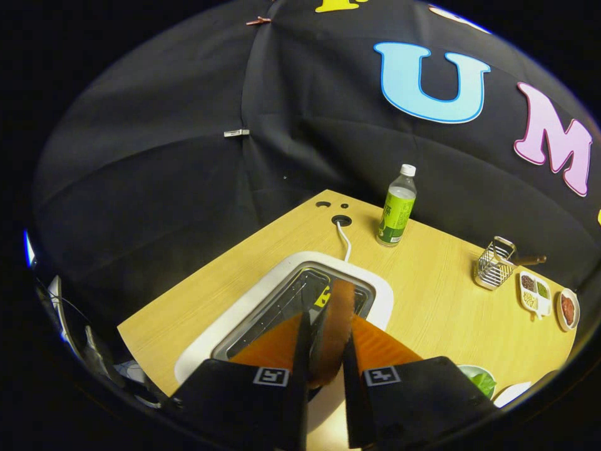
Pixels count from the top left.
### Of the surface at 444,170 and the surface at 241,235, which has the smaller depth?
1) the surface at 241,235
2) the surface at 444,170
2

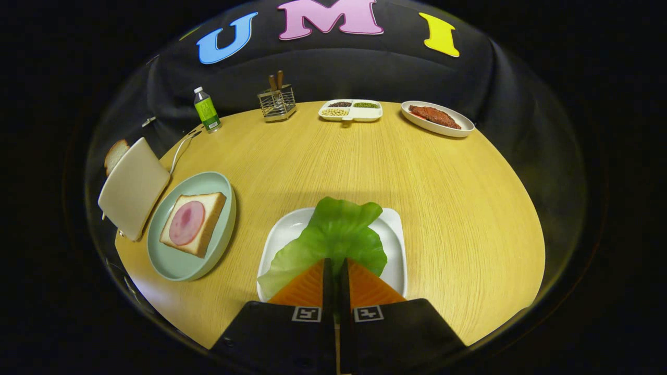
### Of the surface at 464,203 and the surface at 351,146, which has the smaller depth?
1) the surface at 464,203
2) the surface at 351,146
1

